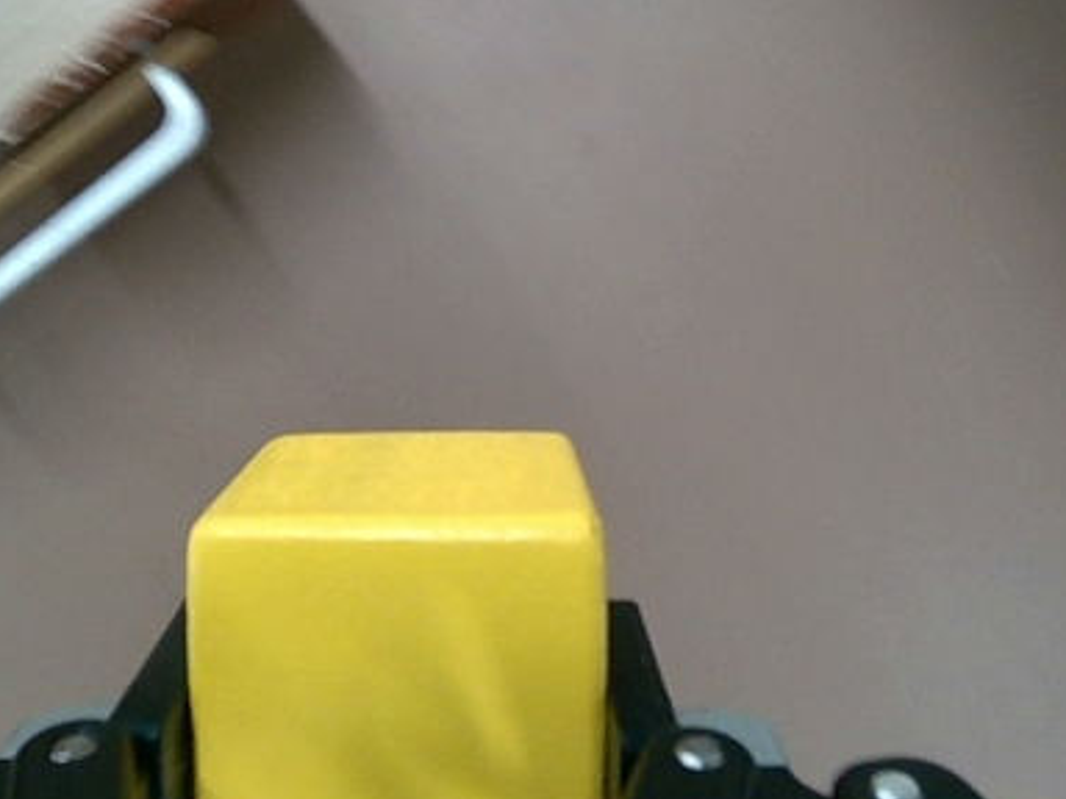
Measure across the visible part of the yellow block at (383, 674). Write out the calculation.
Physical span ~ 4.9 cm
Edges: (191, 677), (604, 672)
Span in pixels = sqrt((604 - 191)**2 + (677 - 672)**2) = 413 px
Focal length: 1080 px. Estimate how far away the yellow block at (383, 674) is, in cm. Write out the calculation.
Depth = focal length * physical span / span in pixels = 1080 * 4.9 / 413 = 12.8 cm
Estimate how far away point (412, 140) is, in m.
0.585
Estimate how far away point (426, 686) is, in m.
0.126
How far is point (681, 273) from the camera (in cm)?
58.4
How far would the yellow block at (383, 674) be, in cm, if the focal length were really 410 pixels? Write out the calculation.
Depth = focal length * physical span / span in pixels = 410 * 4.9 / 413 = 4.9 cm
